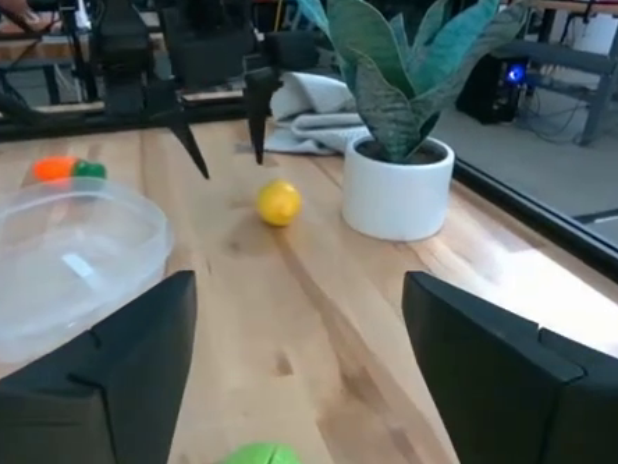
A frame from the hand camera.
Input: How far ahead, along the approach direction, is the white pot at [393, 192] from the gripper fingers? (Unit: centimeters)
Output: Around 28.0 cm
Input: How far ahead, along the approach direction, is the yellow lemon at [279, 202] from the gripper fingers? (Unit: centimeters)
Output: Around 30.8 cm
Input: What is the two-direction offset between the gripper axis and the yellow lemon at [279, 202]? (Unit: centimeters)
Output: Left: 0.2 cm, down: 8.6 cm
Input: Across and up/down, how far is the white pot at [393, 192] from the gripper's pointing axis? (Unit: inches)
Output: Right: 3.8 in, down: 2.6 in
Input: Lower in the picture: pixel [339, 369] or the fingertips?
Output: Pixel [339, 369]
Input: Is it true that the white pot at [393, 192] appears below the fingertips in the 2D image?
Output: No
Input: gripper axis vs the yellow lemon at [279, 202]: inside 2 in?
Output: No
